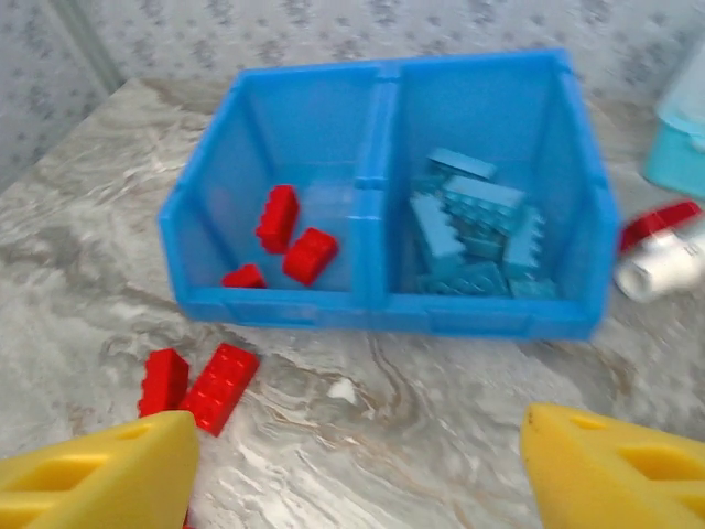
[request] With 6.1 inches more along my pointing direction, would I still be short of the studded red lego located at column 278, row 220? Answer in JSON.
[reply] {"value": true}
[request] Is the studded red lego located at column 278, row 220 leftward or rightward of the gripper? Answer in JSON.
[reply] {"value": "left"}
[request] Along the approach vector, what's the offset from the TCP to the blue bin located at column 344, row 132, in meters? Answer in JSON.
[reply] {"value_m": 0.40}
